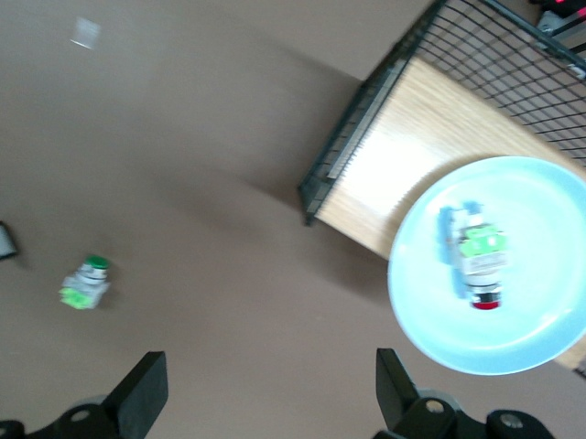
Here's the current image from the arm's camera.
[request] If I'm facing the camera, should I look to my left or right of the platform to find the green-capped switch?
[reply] right
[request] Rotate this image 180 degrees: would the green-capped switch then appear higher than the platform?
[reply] yes
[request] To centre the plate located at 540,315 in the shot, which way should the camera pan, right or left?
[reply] right
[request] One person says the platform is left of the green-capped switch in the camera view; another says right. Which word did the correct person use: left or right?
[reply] right
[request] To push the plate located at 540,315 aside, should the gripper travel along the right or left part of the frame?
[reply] right
